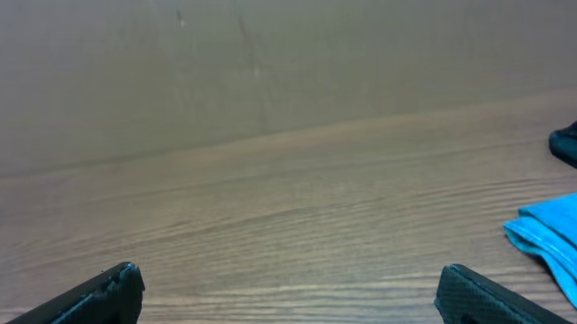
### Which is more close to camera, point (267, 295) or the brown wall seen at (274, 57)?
Point (267, 295)

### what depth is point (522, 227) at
About 11.2 inches

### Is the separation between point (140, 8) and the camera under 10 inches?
No

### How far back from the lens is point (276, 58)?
About 22.3 inches

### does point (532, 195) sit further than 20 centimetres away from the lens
Yes

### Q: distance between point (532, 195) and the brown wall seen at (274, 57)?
About 16.9 inches

